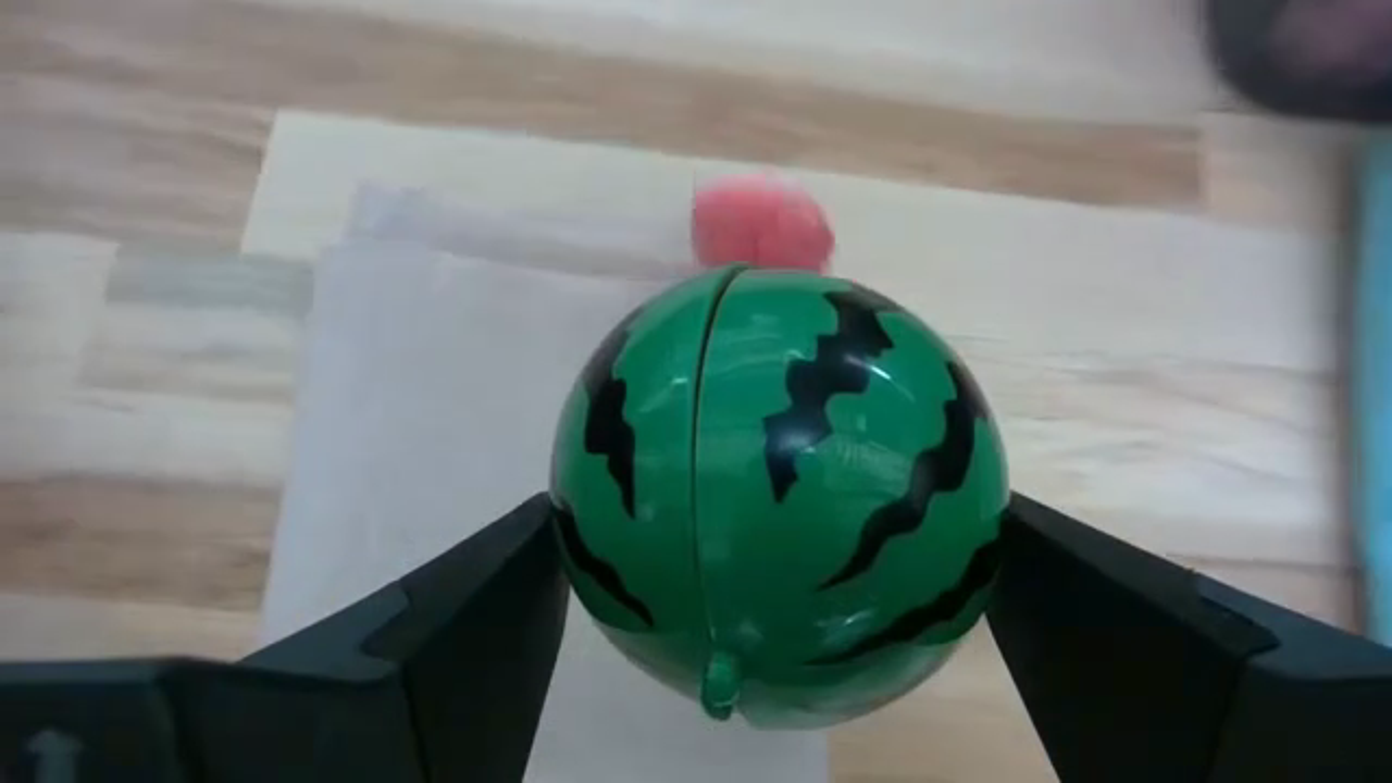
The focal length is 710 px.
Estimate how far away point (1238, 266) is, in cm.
20.5
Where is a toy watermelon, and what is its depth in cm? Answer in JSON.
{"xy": [779, 490], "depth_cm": 7.6}
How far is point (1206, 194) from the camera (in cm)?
21.1
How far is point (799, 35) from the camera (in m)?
0.214
